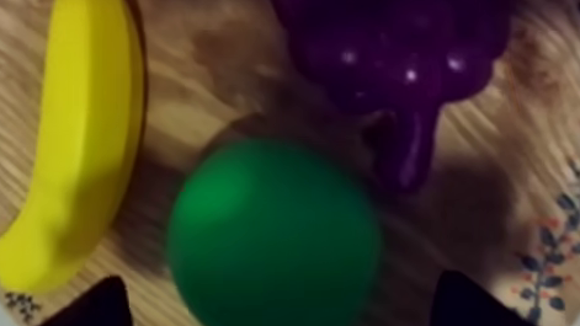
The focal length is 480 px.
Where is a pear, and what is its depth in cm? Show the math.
Location: (273, 249)
Opposite edges: (195, 170), (350, 325)
Size in pixels = sqrt((350 - 195)^2 + (325 - 170)^2) = 219 px
True size: about 6.0 cm
Distance from the camera = focal length * true size / size in pixels = 480 * 6.0 / 219 = 13.2 cm
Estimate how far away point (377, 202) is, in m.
0.160
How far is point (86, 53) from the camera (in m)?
0.133
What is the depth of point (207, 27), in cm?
15.5
